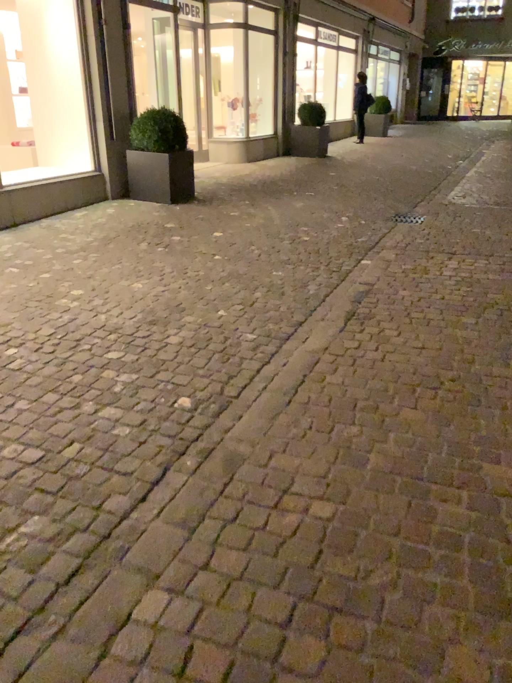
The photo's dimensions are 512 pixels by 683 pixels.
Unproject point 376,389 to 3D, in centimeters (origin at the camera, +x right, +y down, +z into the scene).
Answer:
(58, 27, 272)

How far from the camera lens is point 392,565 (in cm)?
169

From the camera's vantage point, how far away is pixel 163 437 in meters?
2.38

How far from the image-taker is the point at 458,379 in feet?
9.16

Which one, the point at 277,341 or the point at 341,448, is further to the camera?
the point at 277,341

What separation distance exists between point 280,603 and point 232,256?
356 cm

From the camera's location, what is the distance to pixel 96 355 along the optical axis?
121 inches

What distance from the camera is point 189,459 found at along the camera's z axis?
2242 mm

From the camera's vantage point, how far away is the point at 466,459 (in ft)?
7.18

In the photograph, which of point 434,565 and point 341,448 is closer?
point 434,565

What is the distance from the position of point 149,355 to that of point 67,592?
1.58 meters

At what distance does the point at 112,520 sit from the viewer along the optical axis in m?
1.92

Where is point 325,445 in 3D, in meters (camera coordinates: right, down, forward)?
(0.28, 0.45, 2.30)

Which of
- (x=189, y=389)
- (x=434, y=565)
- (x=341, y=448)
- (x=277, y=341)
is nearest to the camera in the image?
(x=434, y=565)

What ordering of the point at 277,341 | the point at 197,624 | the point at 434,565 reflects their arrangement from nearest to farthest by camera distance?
the point at 197,624, the point at 434,565, the point at 277,341

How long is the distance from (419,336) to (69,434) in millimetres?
1999

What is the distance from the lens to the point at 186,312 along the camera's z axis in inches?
145

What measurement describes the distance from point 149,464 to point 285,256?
3009mm

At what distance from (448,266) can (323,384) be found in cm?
229

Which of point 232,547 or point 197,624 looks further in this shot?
point 232,547

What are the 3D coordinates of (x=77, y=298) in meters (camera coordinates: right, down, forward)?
(-1.20, -0.24, 3.84)

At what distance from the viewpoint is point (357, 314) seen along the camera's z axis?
12.0 ft

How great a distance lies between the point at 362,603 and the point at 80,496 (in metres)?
1.04
